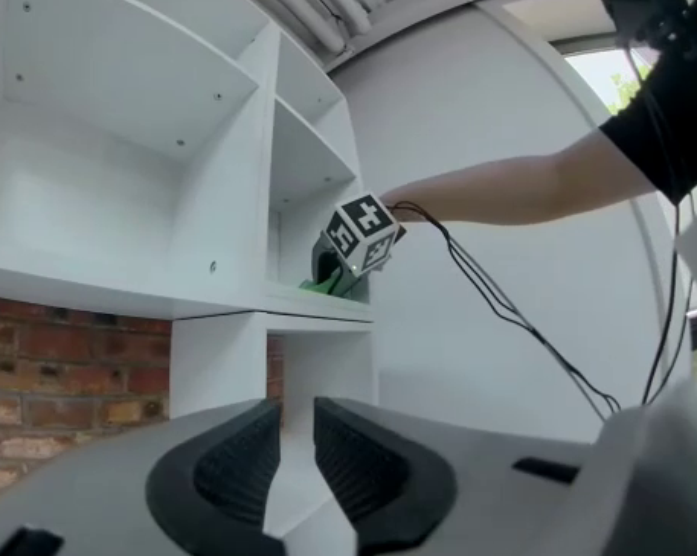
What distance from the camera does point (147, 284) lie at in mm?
119

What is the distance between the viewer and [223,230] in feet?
0.77

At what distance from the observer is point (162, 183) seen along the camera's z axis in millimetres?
326

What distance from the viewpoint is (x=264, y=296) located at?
0.22 m

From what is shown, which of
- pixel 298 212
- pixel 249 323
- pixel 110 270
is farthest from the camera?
pixel 298 212

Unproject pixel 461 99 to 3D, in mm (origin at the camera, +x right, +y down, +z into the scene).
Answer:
(489, -714, 795)

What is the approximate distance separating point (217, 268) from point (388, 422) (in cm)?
22.6

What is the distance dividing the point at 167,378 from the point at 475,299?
2.670 feet

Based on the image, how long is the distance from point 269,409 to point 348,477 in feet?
0.15

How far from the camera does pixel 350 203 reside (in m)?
0.28

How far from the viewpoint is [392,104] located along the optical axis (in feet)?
3.10

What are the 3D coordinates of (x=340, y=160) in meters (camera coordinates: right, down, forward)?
(-0.009, -0.246, 0.458)

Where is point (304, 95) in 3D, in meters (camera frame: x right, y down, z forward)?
(-0.103, -0.531, 0.559)

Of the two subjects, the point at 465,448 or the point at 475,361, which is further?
the point at 475,361

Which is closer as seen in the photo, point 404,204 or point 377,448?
point 377,448

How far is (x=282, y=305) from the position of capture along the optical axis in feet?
0.78

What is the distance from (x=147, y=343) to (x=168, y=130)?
0.40 metres

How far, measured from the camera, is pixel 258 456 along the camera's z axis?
0.255 feet

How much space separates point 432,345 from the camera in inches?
27.82

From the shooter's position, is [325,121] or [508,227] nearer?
[325,121]

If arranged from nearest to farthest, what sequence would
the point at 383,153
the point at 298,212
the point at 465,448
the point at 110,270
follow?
the point at 465,448, the point at 110,270, the point at 298,212, the point at 383,153

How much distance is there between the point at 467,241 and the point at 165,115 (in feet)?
2.71

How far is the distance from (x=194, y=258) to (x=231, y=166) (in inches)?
5.18
